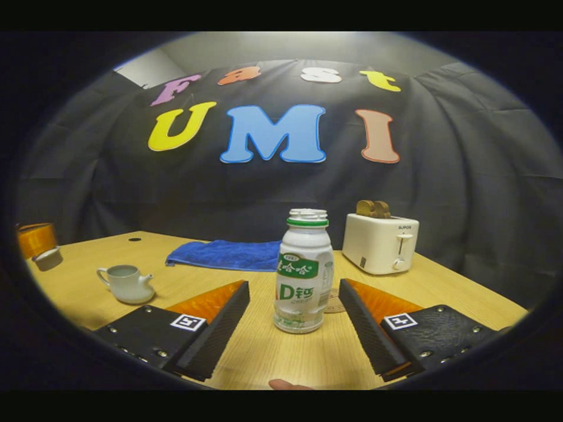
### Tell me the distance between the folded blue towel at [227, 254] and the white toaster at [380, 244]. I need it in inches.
I get 14.5 in.

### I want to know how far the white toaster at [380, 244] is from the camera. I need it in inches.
13.7 in or so.

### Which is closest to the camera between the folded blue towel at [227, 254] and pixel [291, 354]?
I'd say pixel [291, 354].

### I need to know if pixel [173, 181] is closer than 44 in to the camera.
yes

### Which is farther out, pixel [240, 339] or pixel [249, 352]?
That's pixel [240, 339].

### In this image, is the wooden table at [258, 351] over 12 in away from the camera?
no

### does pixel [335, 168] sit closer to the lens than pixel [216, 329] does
no

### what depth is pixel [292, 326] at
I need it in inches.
Roughly 6.6 in.

